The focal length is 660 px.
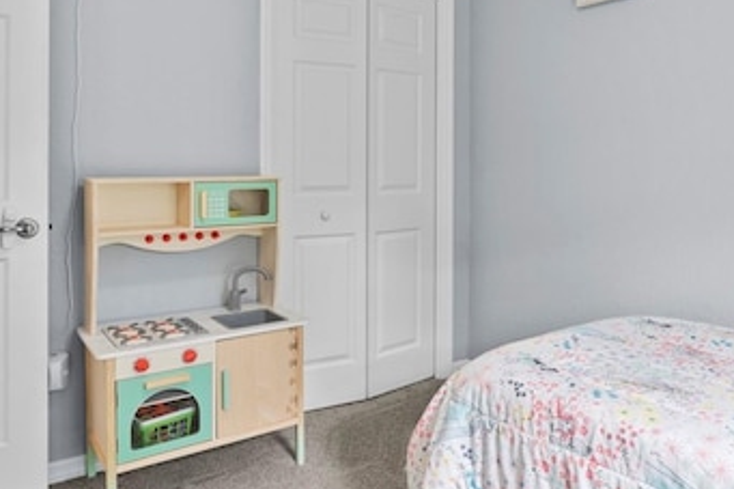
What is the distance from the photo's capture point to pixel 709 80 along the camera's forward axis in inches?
93.6

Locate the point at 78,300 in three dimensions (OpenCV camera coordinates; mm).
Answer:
(-1088, 202, 2732)

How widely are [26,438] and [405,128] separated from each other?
2089mm

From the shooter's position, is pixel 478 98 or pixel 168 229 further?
pixel 478 98

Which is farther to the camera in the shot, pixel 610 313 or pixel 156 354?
pixel 610 313

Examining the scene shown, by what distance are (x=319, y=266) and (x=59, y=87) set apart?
134 cm

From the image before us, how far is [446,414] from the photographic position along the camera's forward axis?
6.25ft

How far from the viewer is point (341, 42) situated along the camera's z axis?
10.5 ft

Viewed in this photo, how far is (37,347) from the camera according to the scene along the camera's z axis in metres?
2.52

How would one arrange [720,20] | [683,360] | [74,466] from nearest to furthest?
[683,360], [720,20], [74,466]

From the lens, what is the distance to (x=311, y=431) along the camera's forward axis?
3090 mm

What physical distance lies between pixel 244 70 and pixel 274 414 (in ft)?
4.81

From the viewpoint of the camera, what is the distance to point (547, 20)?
307 centimetres

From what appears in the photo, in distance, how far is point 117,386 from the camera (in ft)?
7.78

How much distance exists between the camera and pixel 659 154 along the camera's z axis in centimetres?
259

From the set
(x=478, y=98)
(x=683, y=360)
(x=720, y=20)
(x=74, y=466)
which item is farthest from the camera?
(x=478, y=98)

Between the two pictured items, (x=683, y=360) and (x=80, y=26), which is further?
(x=80, y=26)

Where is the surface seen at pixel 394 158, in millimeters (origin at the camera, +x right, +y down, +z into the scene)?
(156, -455, 3444)

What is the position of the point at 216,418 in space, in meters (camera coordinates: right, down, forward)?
(-0.53, 0.63, 2.58)

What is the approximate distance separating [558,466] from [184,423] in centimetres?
144

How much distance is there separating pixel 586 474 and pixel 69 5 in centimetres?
241

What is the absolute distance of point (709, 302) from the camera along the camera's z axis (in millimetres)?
2454

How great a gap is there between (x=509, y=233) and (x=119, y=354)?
1939 mm
